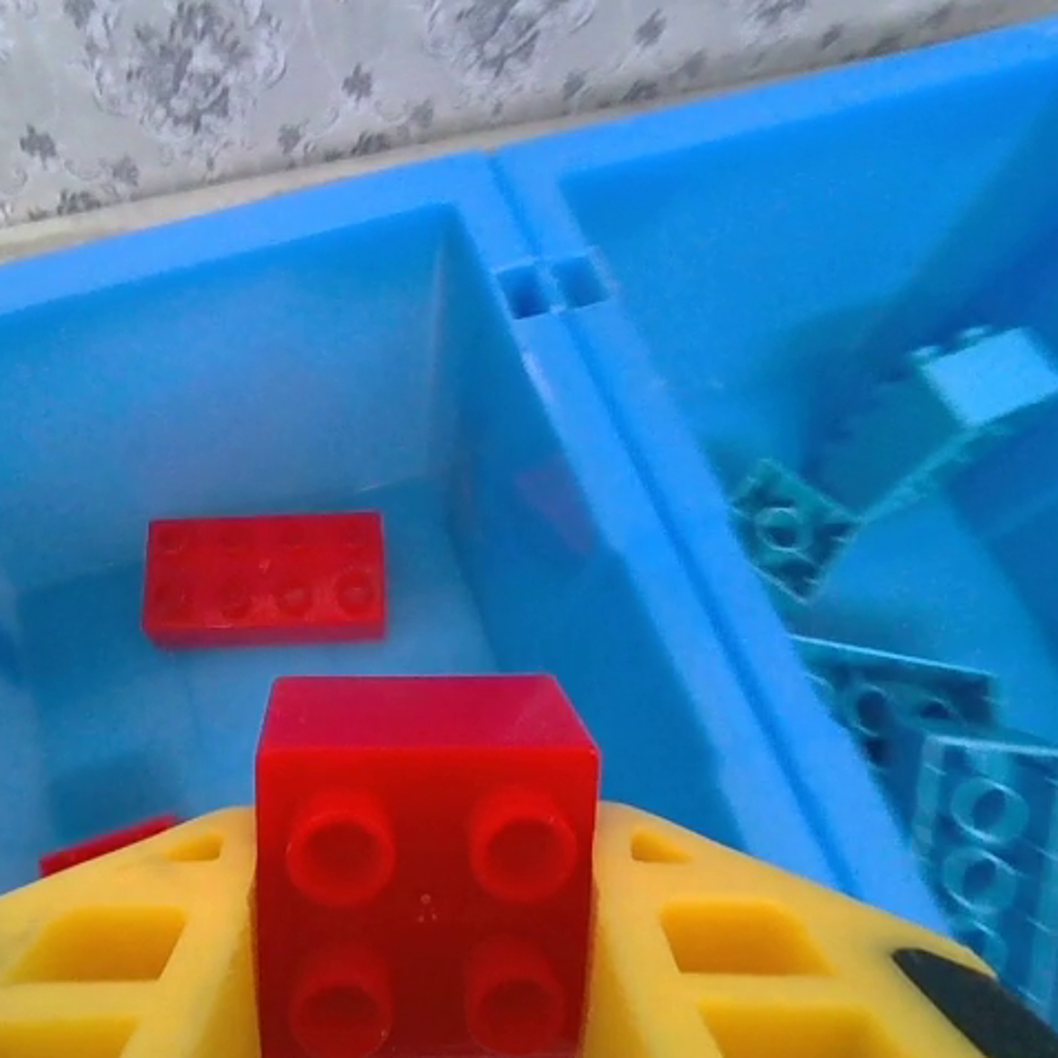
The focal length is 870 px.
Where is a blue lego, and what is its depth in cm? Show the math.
Pixel: (792, 531)
Edges: (735, 495), (830, 561)
Span in the image = sqrt((830 - 735)^2 + (561 - 495)^2) = 116 px
Actual span: about 3.1 cm
Distance from the camera = focal length * actual span / span in the image = 870 * 3.1 / 116 = 23.2 cm
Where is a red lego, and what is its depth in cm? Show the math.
Pixel: (424, 804)
Edges: (258, 870), (588, 870)
Span in the image = 588 - 258 = 330 px
Actual span: about 2.9 cm
Distance from the camera = focal length * actual span / span in the image = 870 * 2.9 / 330 = 7.6 cm
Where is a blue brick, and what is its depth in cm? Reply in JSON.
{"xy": [985, 797], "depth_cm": 19.8}
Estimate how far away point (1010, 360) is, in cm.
21.1
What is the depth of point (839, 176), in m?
0.199
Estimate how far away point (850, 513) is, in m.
0.240
